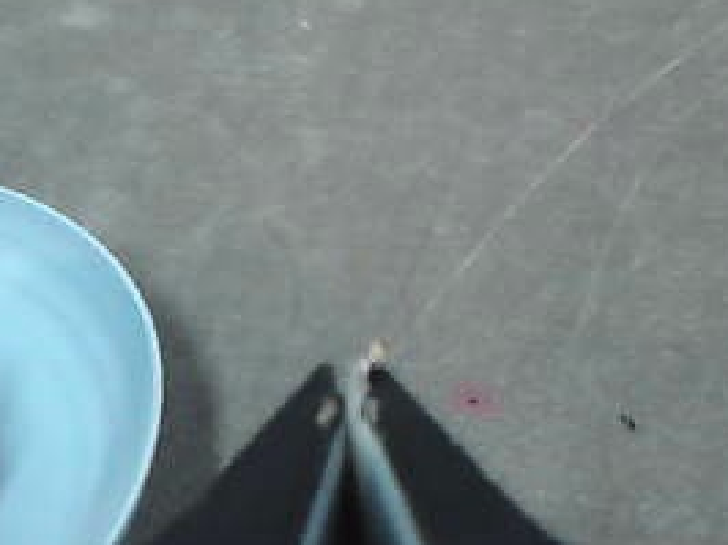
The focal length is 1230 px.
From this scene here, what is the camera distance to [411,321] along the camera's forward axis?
1.069 feet

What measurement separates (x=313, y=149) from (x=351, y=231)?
0.146 ft

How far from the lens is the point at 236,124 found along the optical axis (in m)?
0.40

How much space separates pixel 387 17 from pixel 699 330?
19.2 cm

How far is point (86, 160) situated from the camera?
0.38 meters

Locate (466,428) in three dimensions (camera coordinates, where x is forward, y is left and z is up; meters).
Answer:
(0.297, -0.024, -0.037)

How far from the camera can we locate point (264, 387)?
30.8 cm

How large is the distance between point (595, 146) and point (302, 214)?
9.8cm

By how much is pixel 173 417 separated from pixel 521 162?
0.471 feet

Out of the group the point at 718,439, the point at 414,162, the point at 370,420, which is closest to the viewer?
the point at 370,420

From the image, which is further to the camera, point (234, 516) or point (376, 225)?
point (376, 225)

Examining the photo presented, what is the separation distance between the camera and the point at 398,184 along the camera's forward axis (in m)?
0.37

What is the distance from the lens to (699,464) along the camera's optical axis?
289 millimetres

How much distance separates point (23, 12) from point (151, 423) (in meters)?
0.25

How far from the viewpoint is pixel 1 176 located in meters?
0.38

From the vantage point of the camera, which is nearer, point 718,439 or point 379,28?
point 718,439

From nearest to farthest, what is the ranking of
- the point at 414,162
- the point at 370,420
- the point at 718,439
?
the point at 370,420, the point at 718,439, the point at 414,162

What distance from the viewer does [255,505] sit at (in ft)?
0.32

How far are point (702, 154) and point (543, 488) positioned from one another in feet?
0.49

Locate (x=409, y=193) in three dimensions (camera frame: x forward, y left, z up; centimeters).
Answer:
(37.1, -1.4, 2.4)

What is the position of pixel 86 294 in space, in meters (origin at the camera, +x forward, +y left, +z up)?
(0.308, 0.069, -0.005)

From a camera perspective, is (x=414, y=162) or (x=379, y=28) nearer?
(x=414, y=162)

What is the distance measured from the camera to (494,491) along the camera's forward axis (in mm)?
101
